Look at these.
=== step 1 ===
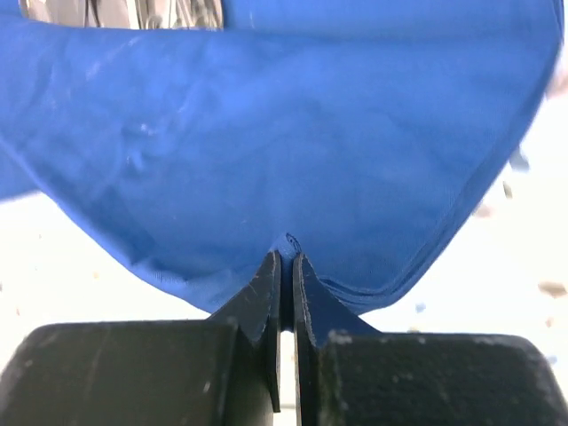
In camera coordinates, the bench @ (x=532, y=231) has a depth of 25.3 cm.
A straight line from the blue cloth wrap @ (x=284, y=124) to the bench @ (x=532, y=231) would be 20.5 cm long.
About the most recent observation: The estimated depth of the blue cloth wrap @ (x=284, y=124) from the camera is 28.7 cm.
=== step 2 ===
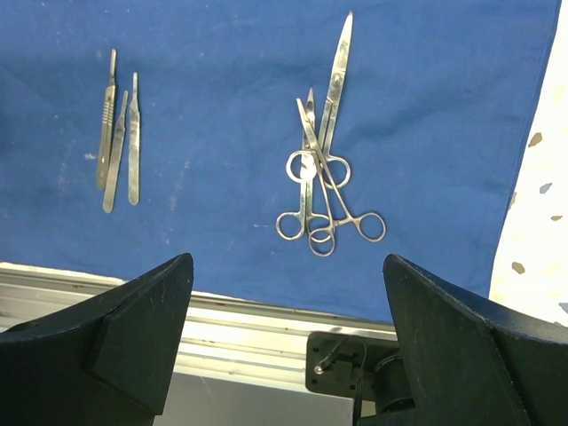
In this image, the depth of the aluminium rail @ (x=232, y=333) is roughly 37.9 cm.
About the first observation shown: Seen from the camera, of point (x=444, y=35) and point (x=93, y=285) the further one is point (x=93, y=285).
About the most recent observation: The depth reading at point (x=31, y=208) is 37.3 cm.
